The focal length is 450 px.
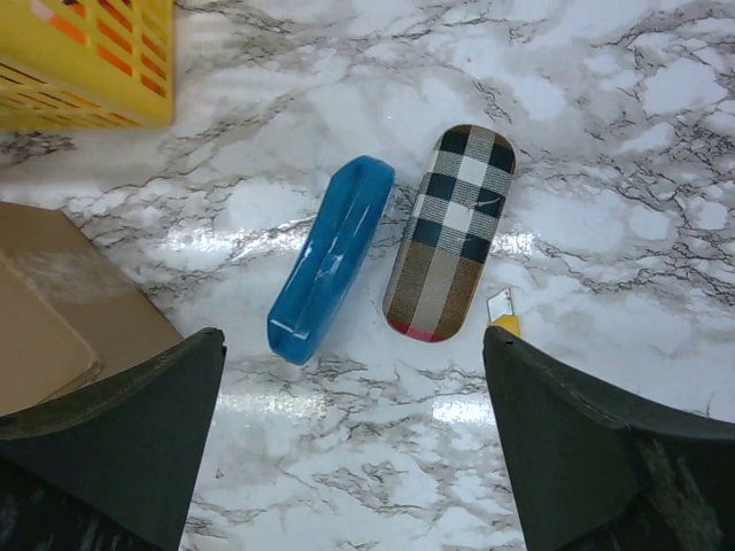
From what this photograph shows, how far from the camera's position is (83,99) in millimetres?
277

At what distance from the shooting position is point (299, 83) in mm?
360

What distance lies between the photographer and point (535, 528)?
0.104 metres

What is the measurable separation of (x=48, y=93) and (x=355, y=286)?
0.233 metres

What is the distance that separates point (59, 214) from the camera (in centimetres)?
37.5

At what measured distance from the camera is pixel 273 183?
14.32 inches

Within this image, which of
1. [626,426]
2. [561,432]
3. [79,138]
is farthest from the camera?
[79,138]

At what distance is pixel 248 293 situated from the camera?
367mm

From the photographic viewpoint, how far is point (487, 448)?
1.149 ft

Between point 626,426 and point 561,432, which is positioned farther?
point 561,432

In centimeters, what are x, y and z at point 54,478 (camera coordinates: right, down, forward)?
(-4.9, 3.1, 6.9)

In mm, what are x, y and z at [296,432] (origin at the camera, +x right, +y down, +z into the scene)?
(-60, 125, 365)

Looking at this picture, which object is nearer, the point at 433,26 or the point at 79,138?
the point at 433,26

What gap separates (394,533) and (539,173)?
1.000ft

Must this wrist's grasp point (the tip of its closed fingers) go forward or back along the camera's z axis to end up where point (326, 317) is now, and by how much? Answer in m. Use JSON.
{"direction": "forward", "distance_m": 0.169}

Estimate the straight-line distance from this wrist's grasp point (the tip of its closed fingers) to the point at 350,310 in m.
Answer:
0.210

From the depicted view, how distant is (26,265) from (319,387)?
0.217 m

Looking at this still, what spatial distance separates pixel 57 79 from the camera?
0.795 ft

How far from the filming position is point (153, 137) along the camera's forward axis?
373 mm

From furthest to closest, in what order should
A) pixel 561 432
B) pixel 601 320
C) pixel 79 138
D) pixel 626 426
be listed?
pixel 79 138 → pixel 601 320 → pixel 561 432 → pixel 626 426

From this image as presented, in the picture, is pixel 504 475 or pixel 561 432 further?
pixel 504 475

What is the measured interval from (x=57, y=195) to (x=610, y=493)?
1.475 ft

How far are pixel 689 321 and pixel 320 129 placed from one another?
0.318 meters

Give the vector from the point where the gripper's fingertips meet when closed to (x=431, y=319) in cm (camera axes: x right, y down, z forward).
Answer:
(4.9, 1.0, 17.0)

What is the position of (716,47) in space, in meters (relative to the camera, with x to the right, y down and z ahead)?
(0.254, -0.170, 0.329)

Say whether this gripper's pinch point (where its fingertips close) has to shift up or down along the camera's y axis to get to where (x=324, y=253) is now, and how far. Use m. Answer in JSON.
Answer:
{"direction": "up", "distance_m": 0.037}

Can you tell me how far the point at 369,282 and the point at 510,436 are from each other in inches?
9.52
